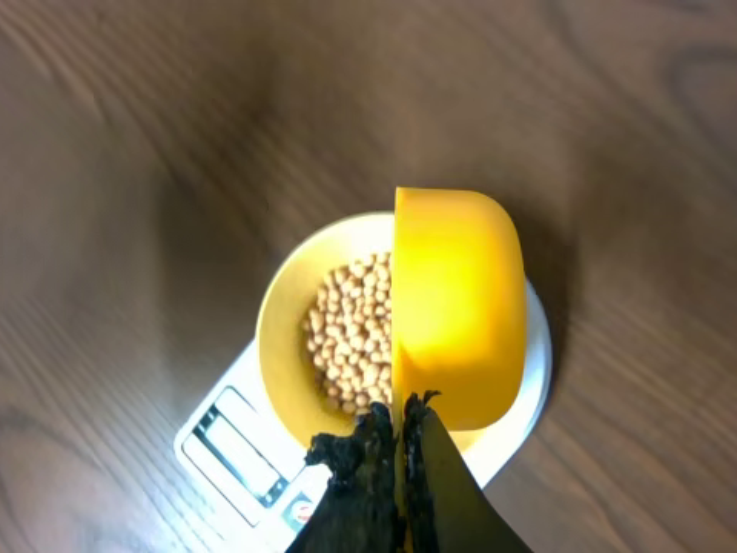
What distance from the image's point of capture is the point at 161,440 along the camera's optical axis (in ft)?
1.08

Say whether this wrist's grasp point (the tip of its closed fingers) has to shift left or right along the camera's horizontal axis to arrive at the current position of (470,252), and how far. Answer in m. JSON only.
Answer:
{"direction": "right", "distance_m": 0.021}

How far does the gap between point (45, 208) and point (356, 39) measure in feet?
0.83

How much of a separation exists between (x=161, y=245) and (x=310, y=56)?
162mm

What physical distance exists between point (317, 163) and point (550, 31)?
0.17 meters

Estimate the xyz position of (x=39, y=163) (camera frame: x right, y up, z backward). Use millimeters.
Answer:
(-241, 83, -369)

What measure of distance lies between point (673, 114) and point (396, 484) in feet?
1.00

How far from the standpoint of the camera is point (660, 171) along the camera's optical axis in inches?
11.21

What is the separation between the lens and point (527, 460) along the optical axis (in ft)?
0.93

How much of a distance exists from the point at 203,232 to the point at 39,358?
0.489 ft

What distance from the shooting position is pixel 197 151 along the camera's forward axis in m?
0.34

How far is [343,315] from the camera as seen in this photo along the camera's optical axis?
0.26 metres

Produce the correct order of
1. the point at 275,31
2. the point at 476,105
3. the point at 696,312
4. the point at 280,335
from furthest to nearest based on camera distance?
1. the point at 275,31
2. the point at 476,105
3. the point at 696,312
4. the point at 280,335

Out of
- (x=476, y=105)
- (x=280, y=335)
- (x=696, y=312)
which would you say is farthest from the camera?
(x=476, y=105)

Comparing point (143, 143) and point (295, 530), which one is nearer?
point (295, 530)

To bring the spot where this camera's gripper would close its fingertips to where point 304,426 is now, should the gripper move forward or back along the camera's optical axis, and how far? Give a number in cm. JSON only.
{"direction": "forward", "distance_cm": 14.2}

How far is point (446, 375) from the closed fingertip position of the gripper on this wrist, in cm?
2.3

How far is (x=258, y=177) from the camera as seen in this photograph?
1.089ft

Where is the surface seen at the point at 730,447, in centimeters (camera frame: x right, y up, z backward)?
(19.7, -9.3, -26.4)

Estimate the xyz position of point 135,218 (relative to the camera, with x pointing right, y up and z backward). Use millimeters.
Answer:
(-160, 40, -348)

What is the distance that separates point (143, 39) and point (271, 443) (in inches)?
11.72

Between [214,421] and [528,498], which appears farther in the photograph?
[214,421]

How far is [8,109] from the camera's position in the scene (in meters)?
0.38

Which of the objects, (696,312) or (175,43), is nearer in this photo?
(696,312)

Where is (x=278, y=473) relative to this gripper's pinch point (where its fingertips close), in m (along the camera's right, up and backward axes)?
(-0.055, -0.081, -0.198)

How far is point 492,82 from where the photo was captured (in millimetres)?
309

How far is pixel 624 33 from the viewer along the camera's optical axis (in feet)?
0.97
